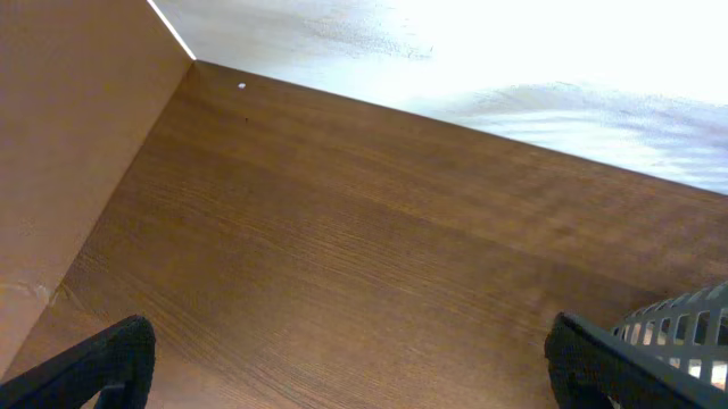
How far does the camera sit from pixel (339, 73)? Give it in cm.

The depth of pixel (339, 73) is 52.9 cm.

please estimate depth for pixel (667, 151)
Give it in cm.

The estimated depth of pixel (667, 151) from the camera is 42.8 cm.

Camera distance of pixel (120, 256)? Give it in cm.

In this image, the depth of pixel (120, 256) is roughly 52.9 cm.

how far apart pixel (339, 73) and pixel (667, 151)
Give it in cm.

Measured in 3D, the distance from pixel (339, 73) to pixel (667, 151) is 42.3 cm.

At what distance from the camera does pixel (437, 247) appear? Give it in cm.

In camera coordinates, pixel (437, 247) has a depth of 48.1 cm.

